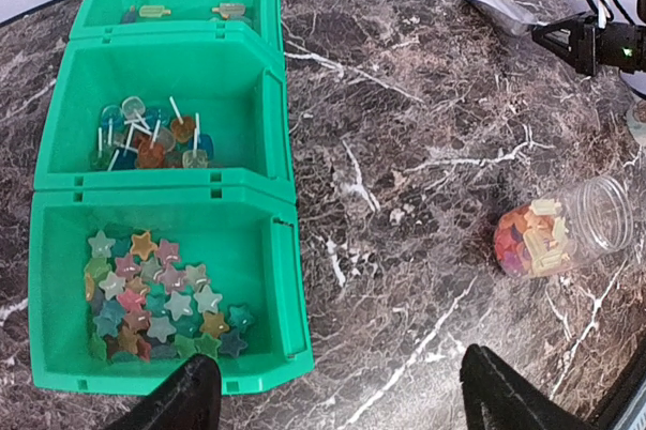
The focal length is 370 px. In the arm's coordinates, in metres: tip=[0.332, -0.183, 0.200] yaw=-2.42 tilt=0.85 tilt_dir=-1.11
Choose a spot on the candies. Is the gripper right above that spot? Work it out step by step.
Candies: at (155, 294)
Going straight down, the gripper lands at: (279, 343)
Offset right in the picture ~ -0.090 m
Offset up in the picture ~ 0.029 m
Picture right, in the arm's axes = (cos(yaw), sin(yaw)) = (cos(-2.42), sin(-2.42)) = (-0.751, -0.661)
Picture up, in the arm's axes = (-sin(yaw), cos(yaw)) = (0.661, -0.751)
Move = offset right * picture right + offset up * picture up = -0.090 * (-0.751, -0.661) + 0.029 * (0.661, -0.751) = (0.087, 0.038) m
Target = tip + move = (0.332, -0.183) + (0.087, 0.038) = (0.419, -0.145) m
Length of the move = sqrt(0.087**2 + 0.038**2) = 0.095 m
Lined up (within 0.02 m)? 0.095 >= 0.02, so no
